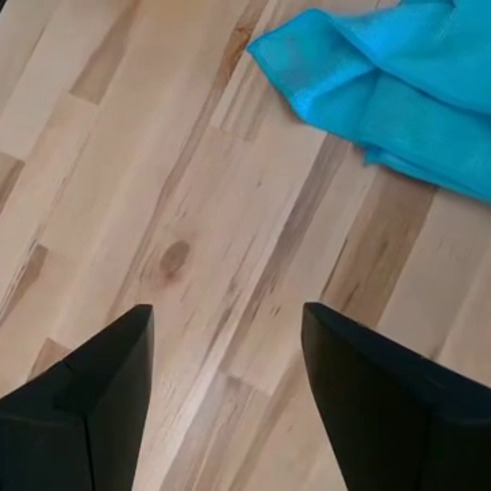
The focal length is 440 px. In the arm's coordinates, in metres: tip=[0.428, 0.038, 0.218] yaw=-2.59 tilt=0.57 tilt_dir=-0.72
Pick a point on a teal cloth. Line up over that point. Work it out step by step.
Teal cloth: pixel (463, 83)
Spot straight below the gripper: (262, 326)
Error right in the image ≈ 0.140 m
Error up in the image ≈ 0.163 m
Image right, in the arm's axes = (cos(yaw), sin(yaw)) = (cos(-2.59), sin(-2.59)) = (-0.852, -0.524)
Image up, in the arm's axes = (-sin(yaw), cos(yaw)) = (0.524, -0.852)
Move = error right × image right + error up × image up = 0.140 × (-0.852, -0.524) + 0.163 × (0.524, -0.852) = (-0.034, -0.212) m
New position = tip + move = (0.428, 0.038) + (-0.034, -0.212) = (0.394, -0.174) m
Distance to move = √((-0.034)² + (-0.212)²) = 0.215 m
Already lined up (within 0.02 m)? 0.215 ≥ 0.02, so no
